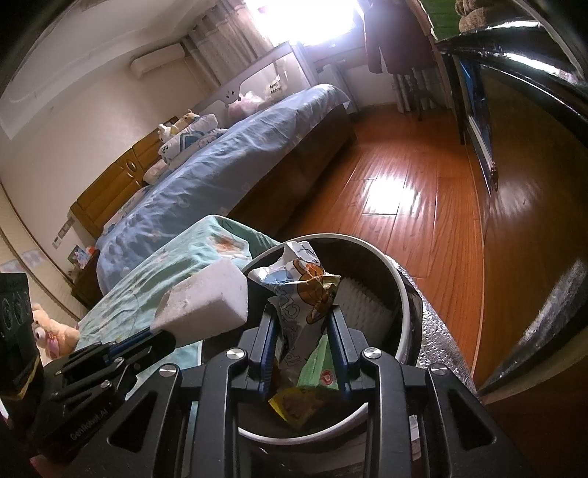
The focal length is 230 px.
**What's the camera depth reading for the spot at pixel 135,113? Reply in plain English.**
The camera depth at the spot at pixel 135,113 is 183 centimetres.

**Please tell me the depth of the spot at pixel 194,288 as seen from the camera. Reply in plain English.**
The camera depth at the spot at pixel 194,288 is 15 centimetres.

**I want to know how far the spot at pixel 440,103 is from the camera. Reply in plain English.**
From the viewpoint of this photo, the spot at pixel 440,103 is 142 centimetres away.

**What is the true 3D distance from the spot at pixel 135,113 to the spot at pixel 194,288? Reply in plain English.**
In the real scene, the spot at pixel 135,113 and the spot at pixel 194,288 are separated by 308 centimetres, point to point.

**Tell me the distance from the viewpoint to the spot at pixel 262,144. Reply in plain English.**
The distance between the lens and the spot at pixel 262,144 is 87 centimetres.

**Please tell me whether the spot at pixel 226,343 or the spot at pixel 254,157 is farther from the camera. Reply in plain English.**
Comparing the spot at pixel 226,343 with the spot at pixel 254,157, the object at greater depth is the spot at pixel 254,157.

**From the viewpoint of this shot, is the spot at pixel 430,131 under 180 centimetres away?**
yes

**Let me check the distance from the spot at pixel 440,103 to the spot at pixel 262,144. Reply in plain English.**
A straight line from the spot at pixel 440,103 to the spot at pixel 262,144 would be 177 centimetres long.

